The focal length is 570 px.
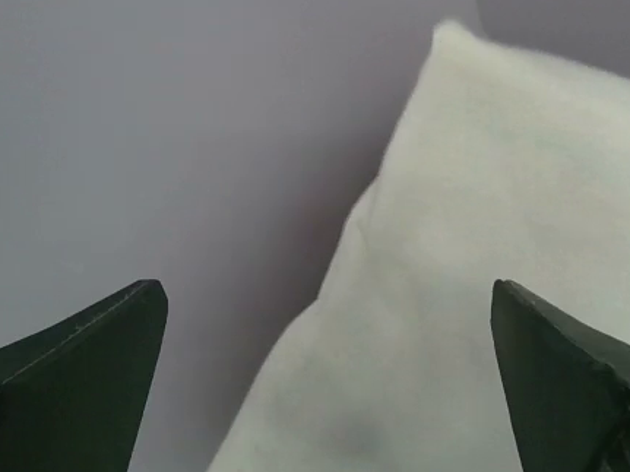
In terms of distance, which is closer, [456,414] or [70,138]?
[70,138]

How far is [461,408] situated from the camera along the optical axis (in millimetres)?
188

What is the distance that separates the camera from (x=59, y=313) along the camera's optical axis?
0.185 metres

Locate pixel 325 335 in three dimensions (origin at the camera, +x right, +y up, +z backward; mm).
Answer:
(4, -36, -211)

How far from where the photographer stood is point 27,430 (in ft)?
0.297

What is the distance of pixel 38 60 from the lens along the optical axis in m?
0.152

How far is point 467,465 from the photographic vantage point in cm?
18.2

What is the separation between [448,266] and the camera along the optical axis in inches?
7.93

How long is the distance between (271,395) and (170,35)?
0.425 ft

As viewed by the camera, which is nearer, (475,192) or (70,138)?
(70,138)

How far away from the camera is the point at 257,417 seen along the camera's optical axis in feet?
0.704

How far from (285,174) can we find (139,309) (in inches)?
4.60

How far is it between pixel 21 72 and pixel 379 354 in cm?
14.0

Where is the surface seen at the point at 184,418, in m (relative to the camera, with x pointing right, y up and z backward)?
(-0.054, -0.076, -0.247)

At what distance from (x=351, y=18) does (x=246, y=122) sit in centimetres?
6.8

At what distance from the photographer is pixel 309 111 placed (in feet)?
0.778

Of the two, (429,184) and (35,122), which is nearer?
(35,122)

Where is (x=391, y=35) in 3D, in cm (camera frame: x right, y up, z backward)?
(3.6, 9.4, -25.9)

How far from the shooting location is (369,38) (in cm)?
24.8

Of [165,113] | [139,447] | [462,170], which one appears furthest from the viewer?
[139,447]

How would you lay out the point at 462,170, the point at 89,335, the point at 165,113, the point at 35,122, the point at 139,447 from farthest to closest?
1. the point at 139,447
2. the point at 462,170
3. the point at 165,113
4. the point at 35,122
5. the point at 89,335

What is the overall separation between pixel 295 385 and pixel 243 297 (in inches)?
2.01

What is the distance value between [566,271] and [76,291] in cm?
15.9
